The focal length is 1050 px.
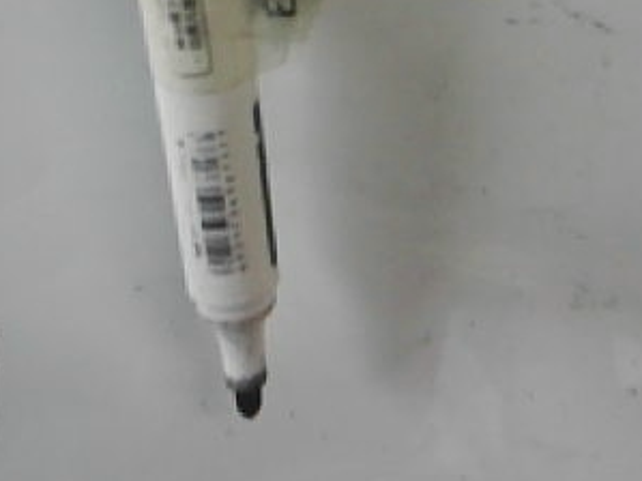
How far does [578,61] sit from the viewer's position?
0.175 meters

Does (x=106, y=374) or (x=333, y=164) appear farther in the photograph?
(x=106, y=374)

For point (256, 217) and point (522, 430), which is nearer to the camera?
point (256, 217)

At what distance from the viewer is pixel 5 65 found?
0.178 m

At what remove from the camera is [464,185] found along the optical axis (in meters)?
0.187

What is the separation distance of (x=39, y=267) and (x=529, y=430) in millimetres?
99

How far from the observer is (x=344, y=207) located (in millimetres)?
190

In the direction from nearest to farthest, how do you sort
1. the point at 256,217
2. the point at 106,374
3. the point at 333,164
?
the point at 256,217
the point at 333,164
the point at 106,374

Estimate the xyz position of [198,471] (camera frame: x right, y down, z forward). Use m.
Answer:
(-0.024, 0.045, 0.219)

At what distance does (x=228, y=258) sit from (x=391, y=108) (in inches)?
1.58

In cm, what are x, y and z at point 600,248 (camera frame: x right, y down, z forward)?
(5.1, 0.1, 19.2)

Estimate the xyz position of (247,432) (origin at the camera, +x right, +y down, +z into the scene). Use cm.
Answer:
(-1.4, 3.7, 21.4)

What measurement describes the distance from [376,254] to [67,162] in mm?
58

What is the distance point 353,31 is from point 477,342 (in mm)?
66

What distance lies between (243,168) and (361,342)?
58 millimetres

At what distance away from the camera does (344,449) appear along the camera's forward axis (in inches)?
8.50

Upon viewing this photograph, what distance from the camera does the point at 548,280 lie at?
196 millimetres

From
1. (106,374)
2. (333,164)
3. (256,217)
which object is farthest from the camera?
(106,374)

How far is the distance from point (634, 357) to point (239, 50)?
10.2 cm

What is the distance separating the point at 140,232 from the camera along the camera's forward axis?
19.3 centimetres

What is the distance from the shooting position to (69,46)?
0.576 feet

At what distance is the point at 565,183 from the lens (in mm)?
186
